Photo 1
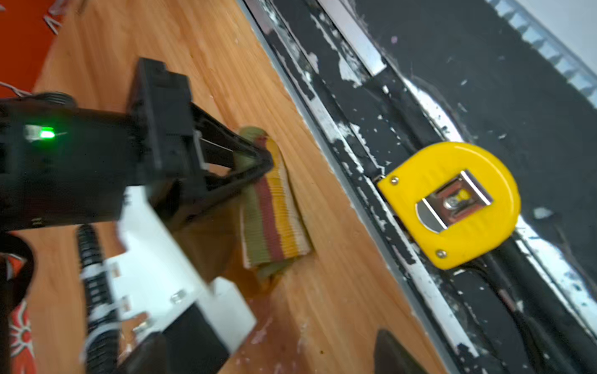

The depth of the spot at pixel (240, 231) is 20.6 centimeters.
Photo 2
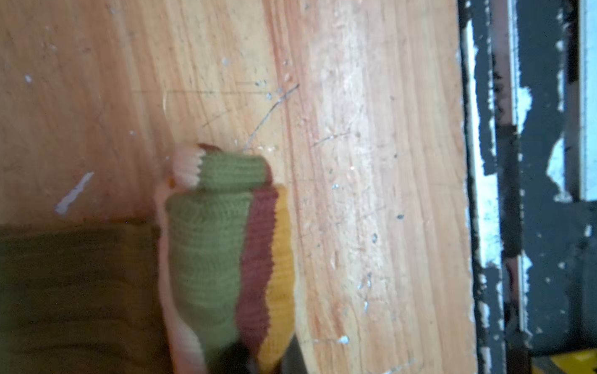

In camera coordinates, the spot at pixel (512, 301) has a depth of 13.8 centimeters.
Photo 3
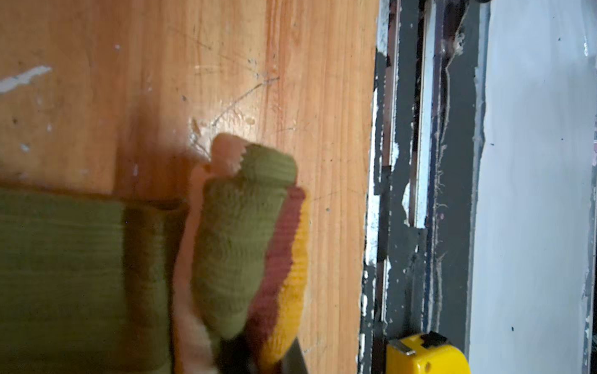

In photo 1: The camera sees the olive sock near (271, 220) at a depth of 19.2 centimeters.
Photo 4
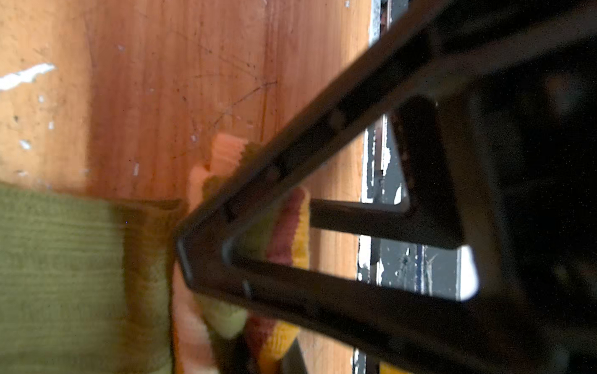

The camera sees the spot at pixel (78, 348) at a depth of 7.2 centimeters.
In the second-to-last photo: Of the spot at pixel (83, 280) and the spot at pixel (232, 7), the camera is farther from the spot at pixel (232, 7).
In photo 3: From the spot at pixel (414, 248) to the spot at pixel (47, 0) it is 20.8 centimeters.
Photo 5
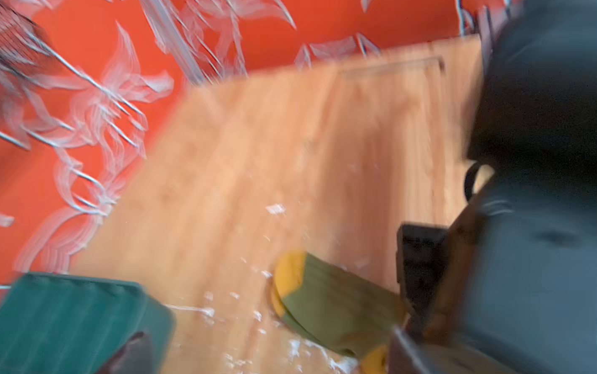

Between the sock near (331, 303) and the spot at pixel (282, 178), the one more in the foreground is the sock near (331, 303).
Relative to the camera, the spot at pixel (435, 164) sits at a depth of 42.9 centimeters.
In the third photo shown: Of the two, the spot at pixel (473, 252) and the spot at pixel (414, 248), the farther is the spot at pixel (473, 252).
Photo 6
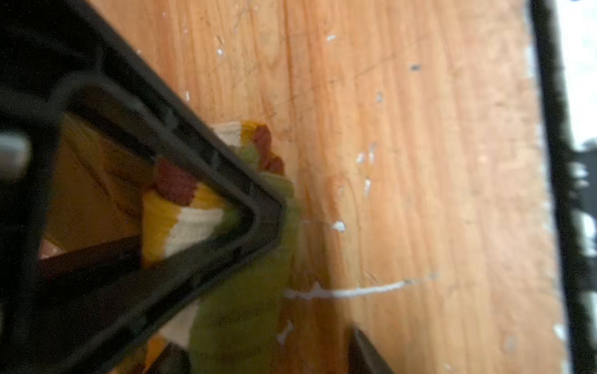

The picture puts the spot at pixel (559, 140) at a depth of 8.7 centimeters.
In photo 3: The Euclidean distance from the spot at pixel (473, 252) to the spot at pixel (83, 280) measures 25.4 centimeters.
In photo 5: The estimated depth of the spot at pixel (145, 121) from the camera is 71.3 centimeters.
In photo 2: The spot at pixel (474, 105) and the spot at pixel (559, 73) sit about 3.6 centimeters from each other.
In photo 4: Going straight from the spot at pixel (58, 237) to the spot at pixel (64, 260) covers 0.6 centimeters.
